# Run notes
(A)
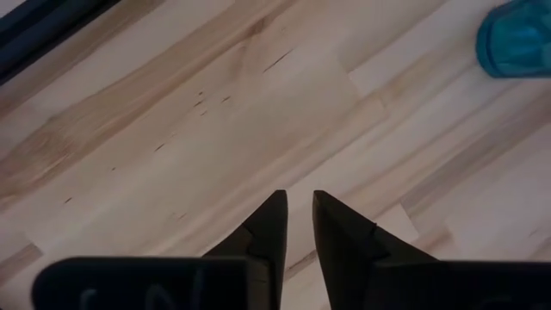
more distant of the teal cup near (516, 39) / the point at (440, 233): point at (440, 233)
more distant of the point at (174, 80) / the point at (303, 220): point at (303, 220)
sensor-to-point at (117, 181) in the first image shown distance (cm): 20.8
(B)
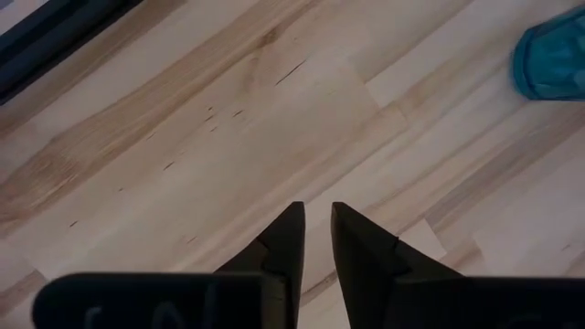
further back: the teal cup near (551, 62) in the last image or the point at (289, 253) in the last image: teal cup near (551, 62) in the last image
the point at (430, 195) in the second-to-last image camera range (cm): 24.8
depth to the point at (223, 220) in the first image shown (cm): 22.5
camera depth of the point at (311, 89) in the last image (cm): 21.4
